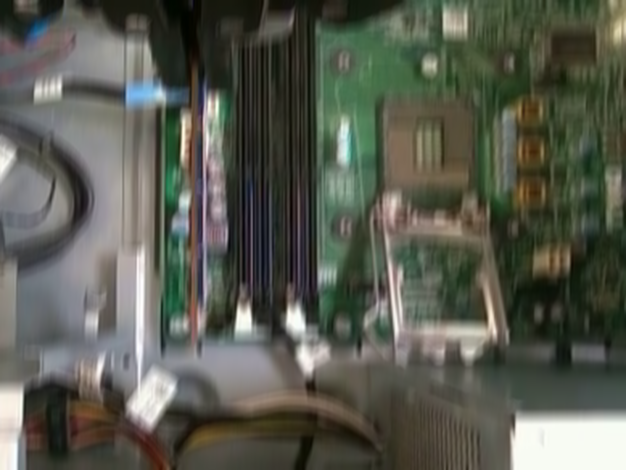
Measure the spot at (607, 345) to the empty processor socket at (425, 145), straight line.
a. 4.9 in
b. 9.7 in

a

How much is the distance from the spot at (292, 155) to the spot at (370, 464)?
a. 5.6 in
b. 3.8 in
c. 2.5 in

a

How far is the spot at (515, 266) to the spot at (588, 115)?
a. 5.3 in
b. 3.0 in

b

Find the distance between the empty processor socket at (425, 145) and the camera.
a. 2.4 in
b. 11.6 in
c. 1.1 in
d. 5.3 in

b

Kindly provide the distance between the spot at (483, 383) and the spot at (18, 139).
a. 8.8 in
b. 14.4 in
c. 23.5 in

a

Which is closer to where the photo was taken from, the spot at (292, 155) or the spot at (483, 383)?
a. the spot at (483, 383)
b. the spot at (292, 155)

a

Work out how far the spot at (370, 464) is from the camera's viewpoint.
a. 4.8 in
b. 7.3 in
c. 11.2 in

c

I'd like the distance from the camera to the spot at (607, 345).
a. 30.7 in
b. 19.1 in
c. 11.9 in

c

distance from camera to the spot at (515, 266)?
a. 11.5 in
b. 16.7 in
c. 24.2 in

a

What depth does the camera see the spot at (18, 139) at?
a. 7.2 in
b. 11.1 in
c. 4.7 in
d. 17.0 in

b

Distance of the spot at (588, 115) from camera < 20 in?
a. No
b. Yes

b

